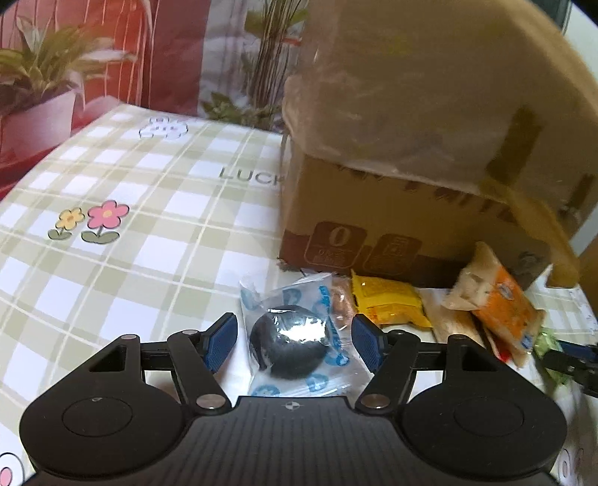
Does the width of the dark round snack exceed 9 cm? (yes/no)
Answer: No.
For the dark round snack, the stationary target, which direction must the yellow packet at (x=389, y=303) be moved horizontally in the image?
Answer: Left.
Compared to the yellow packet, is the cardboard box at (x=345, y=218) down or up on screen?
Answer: Up.
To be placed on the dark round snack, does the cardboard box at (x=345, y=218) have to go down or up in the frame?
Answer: Down.
